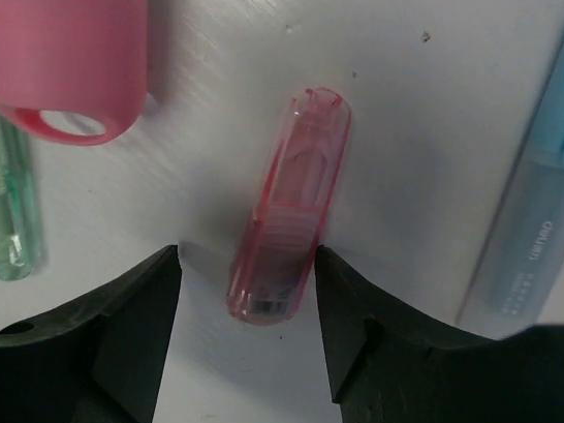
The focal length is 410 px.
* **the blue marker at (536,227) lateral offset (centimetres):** right 10
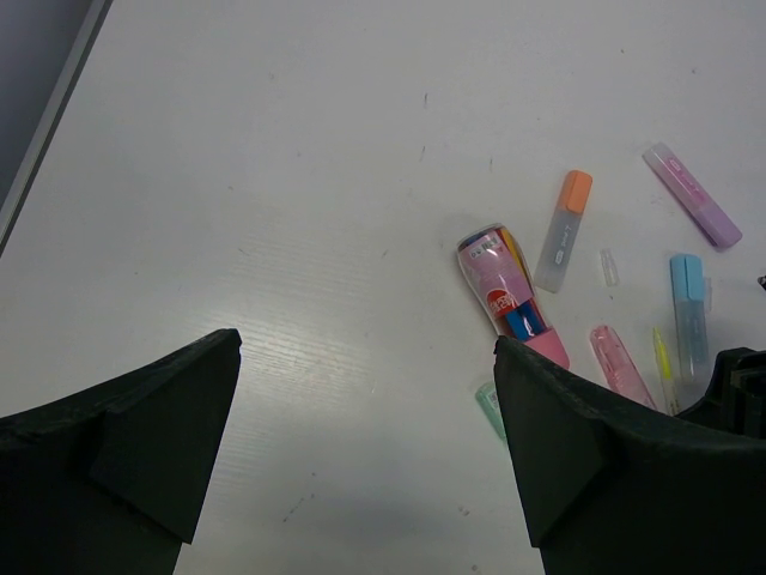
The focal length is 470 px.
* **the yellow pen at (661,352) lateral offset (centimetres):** right 25
